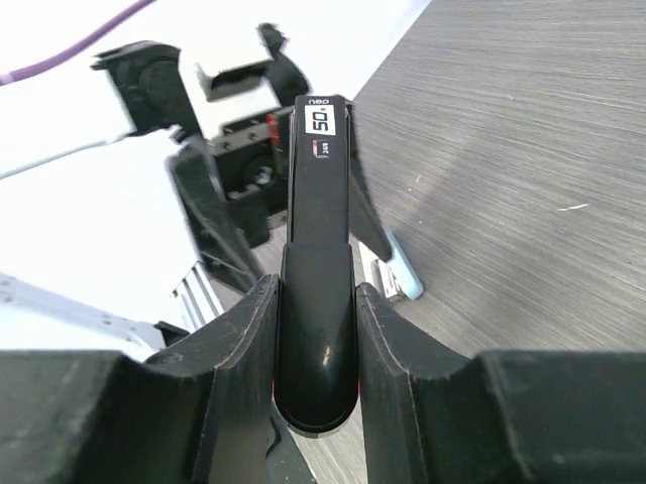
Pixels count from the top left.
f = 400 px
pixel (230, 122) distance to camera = 26.7 cm
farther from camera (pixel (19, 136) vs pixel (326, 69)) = pixel (326, 69)
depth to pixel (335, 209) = 15.3 cm
